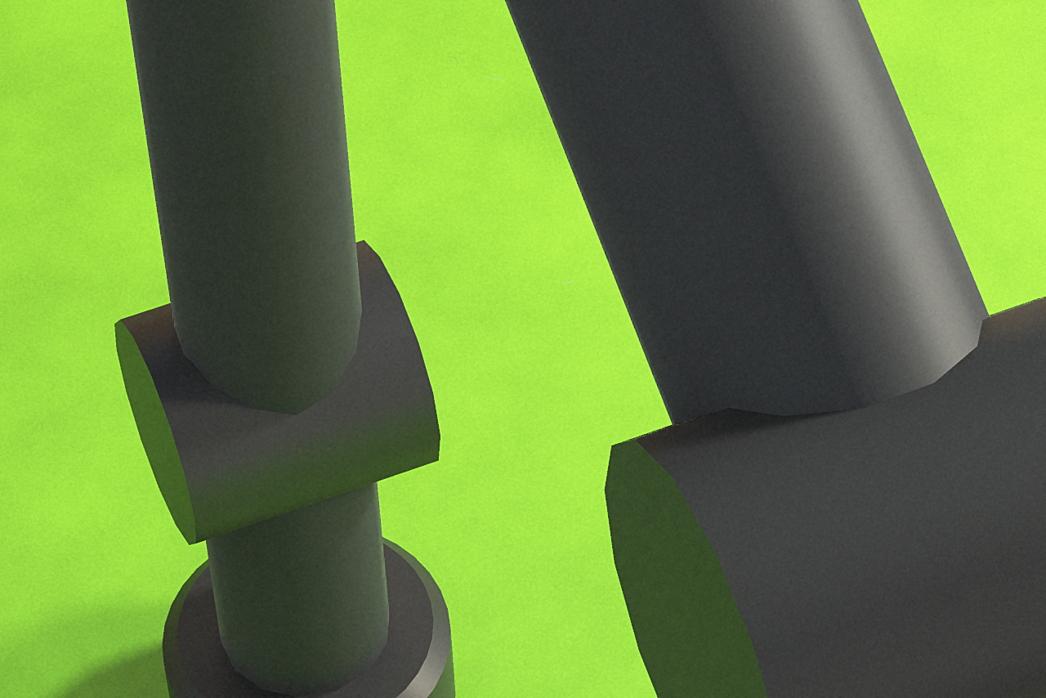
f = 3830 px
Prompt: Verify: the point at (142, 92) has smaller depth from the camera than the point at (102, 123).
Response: Yes.

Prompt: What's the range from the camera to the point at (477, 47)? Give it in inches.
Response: 43.2

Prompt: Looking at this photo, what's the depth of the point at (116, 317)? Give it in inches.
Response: 40.7

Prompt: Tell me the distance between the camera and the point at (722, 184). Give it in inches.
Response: 17.9

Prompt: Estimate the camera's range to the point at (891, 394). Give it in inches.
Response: 17.6

